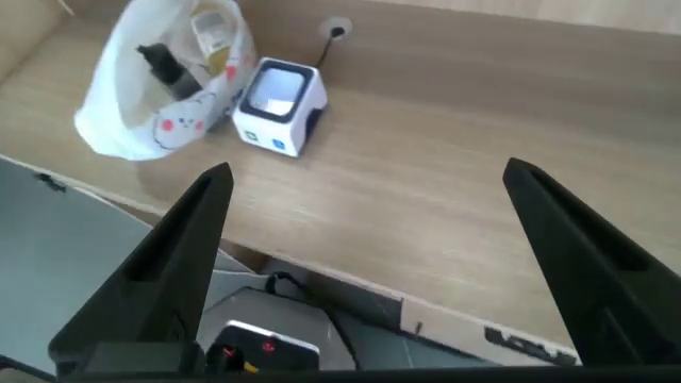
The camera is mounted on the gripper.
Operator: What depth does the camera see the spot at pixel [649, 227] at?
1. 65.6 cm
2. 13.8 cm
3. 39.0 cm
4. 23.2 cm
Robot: 3. 39.0 cm
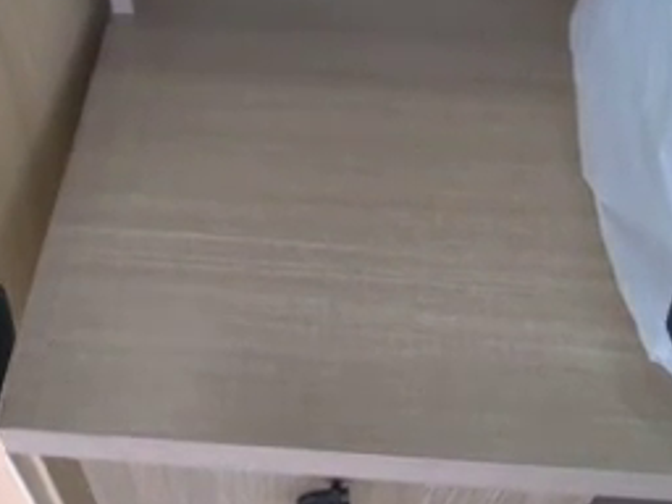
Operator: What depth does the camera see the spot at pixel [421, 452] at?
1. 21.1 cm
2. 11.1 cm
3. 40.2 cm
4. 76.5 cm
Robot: 3. 40.2 cm
